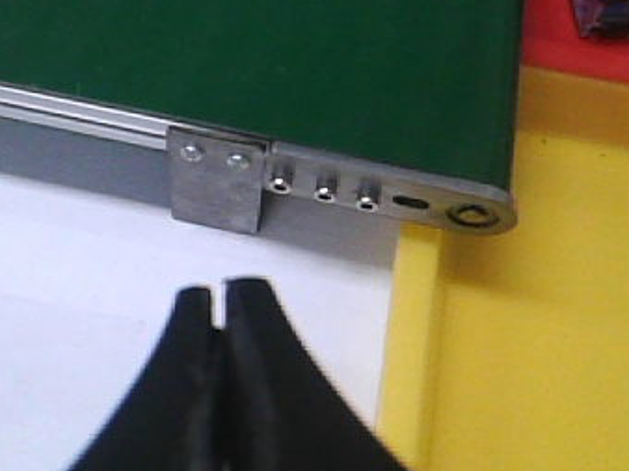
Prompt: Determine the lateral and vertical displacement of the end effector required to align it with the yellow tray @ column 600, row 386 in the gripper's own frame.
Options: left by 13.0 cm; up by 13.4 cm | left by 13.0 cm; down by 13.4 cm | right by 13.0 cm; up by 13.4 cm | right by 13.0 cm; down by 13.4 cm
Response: right by 13.0 cm; down by 13.4 cm

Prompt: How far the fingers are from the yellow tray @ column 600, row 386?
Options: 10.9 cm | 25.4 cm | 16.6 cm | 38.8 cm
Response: 25.4 cm

